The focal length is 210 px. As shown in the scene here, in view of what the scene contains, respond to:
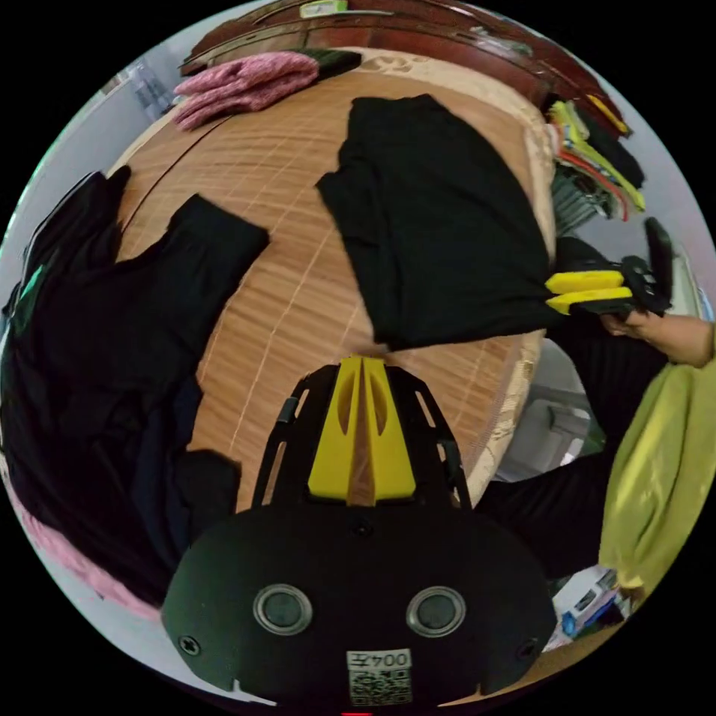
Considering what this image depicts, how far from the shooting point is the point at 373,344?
0.209m

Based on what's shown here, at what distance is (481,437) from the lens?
0.645 ft

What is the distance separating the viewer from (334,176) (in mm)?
207

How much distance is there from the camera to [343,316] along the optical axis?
21.2cm

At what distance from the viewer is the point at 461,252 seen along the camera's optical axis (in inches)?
7.76

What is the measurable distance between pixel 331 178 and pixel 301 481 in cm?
30.0

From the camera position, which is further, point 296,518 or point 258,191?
point 258,191

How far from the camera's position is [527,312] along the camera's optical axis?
0.195 metres

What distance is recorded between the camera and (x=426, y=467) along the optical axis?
0.066 metres

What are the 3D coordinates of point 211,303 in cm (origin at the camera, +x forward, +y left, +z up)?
(20.1, 16.5, 6.3)

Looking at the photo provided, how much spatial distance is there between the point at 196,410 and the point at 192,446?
4.9cm

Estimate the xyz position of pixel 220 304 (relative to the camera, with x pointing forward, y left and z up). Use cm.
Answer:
(20.6, 15.6, 6.2)

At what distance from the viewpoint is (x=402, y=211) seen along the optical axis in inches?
7.79

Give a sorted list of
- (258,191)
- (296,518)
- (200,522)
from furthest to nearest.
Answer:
(258,191) > (200,522) > (296,518)

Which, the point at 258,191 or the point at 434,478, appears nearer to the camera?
the point at 434,478

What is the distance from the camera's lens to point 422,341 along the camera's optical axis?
194 mm

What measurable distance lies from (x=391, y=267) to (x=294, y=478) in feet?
0.633

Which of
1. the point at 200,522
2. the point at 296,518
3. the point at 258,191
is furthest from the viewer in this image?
the point at 258,191

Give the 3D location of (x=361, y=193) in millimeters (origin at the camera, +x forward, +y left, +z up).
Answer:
(200, -4, 188)

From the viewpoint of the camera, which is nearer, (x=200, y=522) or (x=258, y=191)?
(x=200, y=522)

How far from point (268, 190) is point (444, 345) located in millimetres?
308

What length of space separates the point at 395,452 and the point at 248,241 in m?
0.258

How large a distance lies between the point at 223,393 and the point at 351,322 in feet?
0.530
